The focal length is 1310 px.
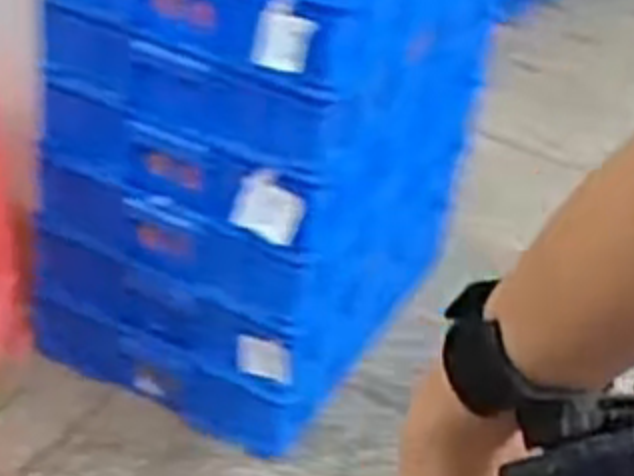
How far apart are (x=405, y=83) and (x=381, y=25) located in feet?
0.409

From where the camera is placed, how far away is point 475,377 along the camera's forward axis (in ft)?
1.577

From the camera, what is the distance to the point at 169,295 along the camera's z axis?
1.330m

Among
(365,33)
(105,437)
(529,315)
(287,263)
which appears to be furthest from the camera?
(105,437)

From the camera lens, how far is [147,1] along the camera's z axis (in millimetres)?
1149

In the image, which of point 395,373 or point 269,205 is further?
point 395,373

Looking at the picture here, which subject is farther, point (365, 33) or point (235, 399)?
point (235, 399)

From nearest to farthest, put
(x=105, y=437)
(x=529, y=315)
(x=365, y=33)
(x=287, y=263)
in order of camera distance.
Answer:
(x=529, y=315) < (x=365, y=33) < (x=287, y=263) < (x=105, y=437)

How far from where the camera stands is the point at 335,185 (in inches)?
47.44

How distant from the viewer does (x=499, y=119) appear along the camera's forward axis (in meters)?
1.605

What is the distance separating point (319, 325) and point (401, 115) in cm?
22.3

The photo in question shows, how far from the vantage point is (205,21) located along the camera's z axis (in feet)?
3.672

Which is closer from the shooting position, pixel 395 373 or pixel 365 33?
pixel 365 33

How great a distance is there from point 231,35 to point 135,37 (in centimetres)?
11.0

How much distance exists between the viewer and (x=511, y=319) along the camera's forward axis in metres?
0.459

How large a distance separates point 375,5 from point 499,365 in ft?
2.223

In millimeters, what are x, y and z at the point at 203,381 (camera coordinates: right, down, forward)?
(-119, 149, 1366)

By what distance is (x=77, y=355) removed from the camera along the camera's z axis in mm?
1415

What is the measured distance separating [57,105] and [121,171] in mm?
90

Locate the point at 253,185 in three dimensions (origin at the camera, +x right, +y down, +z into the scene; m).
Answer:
(-0.059, -0.049, 1.209)

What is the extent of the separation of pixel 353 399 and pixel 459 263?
0.609 feet

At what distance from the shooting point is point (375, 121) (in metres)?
1.187

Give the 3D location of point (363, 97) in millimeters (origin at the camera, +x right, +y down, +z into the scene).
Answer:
(39, -122, 1140)
